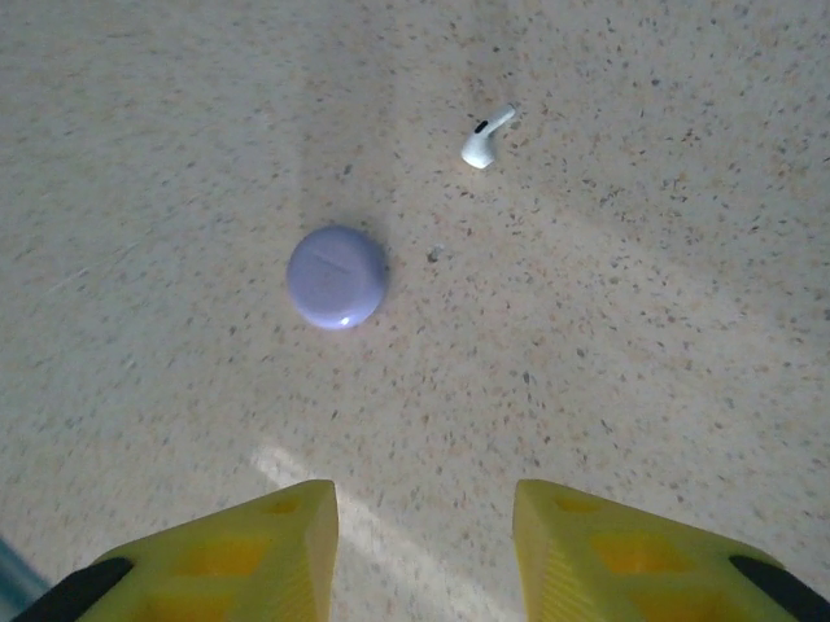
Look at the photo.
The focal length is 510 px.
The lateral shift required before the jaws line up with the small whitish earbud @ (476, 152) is 2.5 centimeters right.
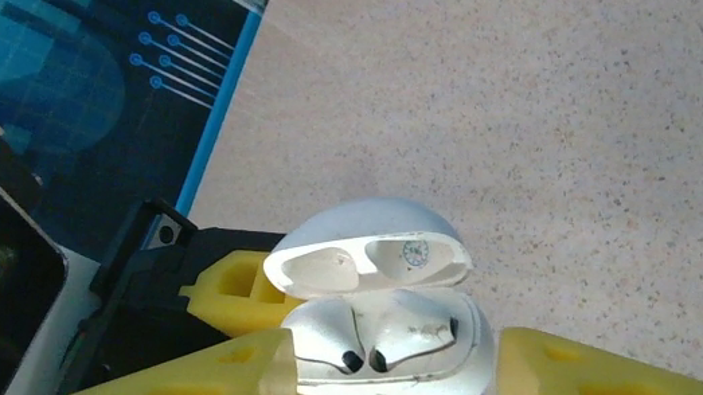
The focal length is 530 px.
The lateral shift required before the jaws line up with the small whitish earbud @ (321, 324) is 1.5 centimeters left.
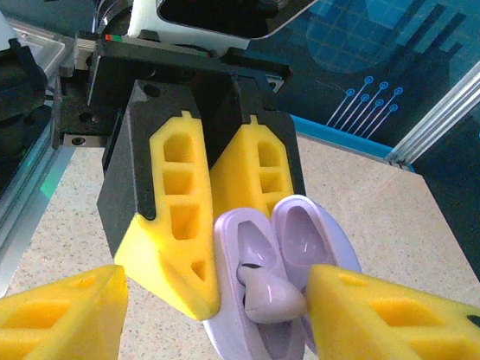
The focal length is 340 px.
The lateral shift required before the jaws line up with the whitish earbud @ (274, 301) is 1.4 centimeters right.
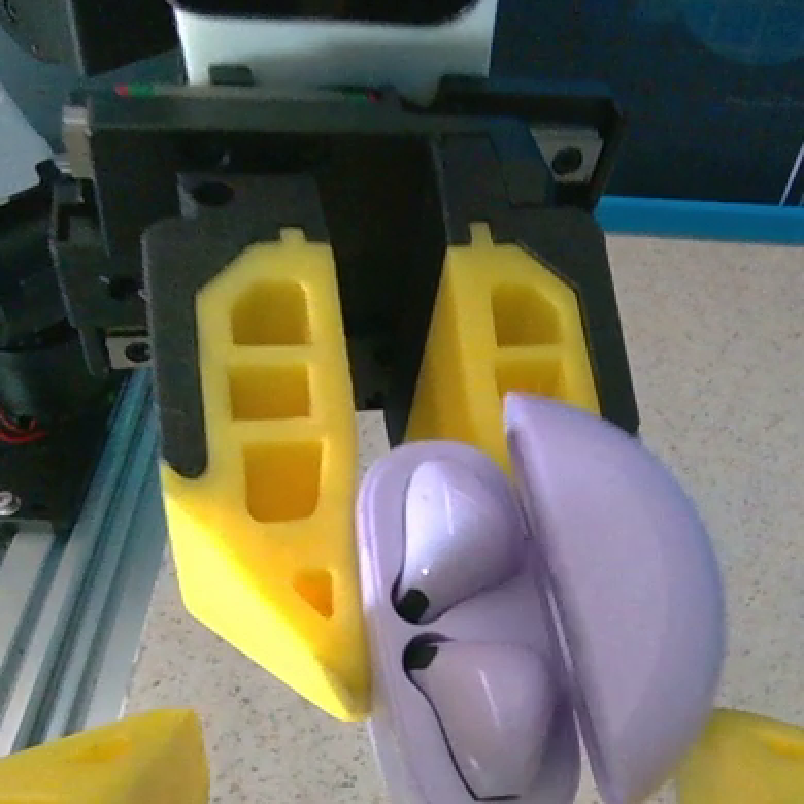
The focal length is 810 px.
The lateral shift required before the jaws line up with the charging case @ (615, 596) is 1.9 centimeters right.
